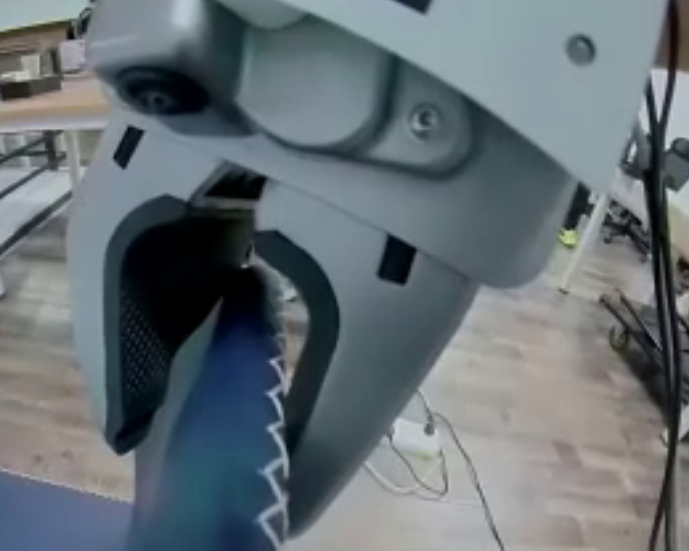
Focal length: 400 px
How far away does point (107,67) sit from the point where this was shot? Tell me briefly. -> Depth: 0.062 m.
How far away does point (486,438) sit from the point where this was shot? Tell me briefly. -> Depth: 1.288 m.
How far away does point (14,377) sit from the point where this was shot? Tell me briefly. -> Depth: 0.915 m.
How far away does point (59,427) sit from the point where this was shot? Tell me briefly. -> Depth: 0.826 m.
